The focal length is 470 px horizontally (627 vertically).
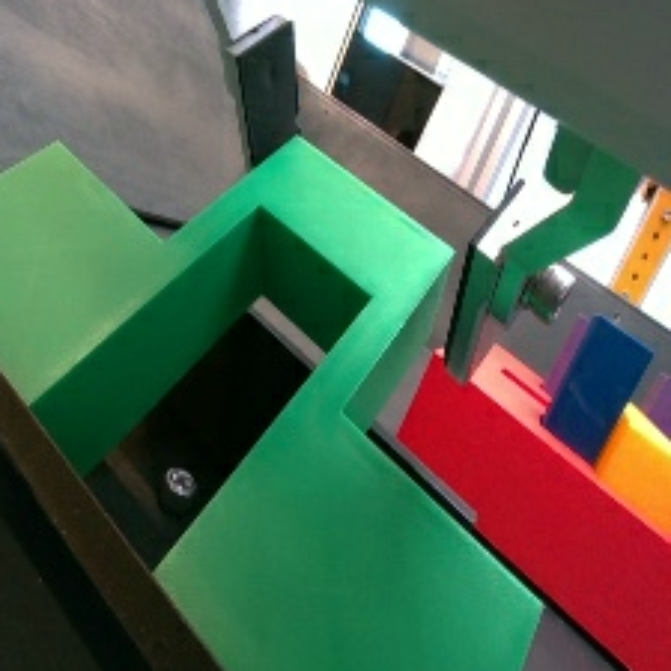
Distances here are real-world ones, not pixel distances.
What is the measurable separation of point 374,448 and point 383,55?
396.6cm

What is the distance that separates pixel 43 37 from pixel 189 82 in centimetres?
14.2

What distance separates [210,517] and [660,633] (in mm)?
231

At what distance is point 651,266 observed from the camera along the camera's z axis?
1.745 feet

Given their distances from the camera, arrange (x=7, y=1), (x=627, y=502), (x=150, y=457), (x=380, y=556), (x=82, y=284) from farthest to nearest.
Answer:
(x=7, y=1), (x=627, y=502), (x=150, y=457), (x=82, y=284), (x=380, y=556)

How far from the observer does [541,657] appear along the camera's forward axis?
0.198m

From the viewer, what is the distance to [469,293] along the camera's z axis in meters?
0.118

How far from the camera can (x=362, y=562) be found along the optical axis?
0.298 feet

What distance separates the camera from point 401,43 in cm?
332.7

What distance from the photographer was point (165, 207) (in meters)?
0.359

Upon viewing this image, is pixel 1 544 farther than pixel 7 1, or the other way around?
pixel 7 1

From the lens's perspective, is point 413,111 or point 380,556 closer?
point 380,556

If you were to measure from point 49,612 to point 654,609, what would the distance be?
0.819ft

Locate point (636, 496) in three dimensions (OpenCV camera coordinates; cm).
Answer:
(15.2, 6.1, 23.2)

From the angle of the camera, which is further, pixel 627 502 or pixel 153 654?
pixel 627 502

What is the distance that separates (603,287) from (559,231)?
475 mm

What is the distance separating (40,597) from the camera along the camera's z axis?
10.5cm

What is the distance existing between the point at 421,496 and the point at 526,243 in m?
0.048

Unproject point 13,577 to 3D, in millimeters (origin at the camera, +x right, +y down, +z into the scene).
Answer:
(-74, 42, 105)

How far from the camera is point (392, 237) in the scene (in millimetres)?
139

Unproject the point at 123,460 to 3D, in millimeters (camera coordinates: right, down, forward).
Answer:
(-64, 28, 139)

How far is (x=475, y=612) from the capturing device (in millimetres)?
88

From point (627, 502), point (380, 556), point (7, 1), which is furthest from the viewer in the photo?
point (7, 1)
